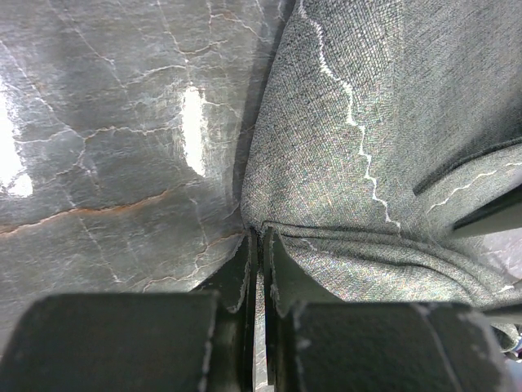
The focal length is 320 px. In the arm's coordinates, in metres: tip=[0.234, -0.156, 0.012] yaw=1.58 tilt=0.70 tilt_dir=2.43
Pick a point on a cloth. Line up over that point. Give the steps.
Cloth: pixel (387, 134)
Going straight down, the gripper lands at: (256, 232)
Error right in the image ≈ 0.071 m
Error up in the image ≈ 0.041 m
Image right, in the arm's axes = (cos(yaw), sin(yaw)) = (cos(1.58), sin(1.58)) = (-0.009, 1.000)
Image up, in the arm's axes = (-sin(yaw), cos(yaw)) = (-1.000, -0.009)
Move = error right * image right + error up * image up = 0.071 * (-0.009, 1.000) + 0.041 * (-1.000, -0.009) = (-0.042, 0.071) m
Target = tip + move = (0.234, -0.156) + (-0.042, 0.071) = (0.192, -0.085) m
Length of the move = sqrt((-0.042)^2 + 0.071^2) = 0.082 m
Lined up to begin with (within 0.02 m)? 0.082 >= 0.02, so no
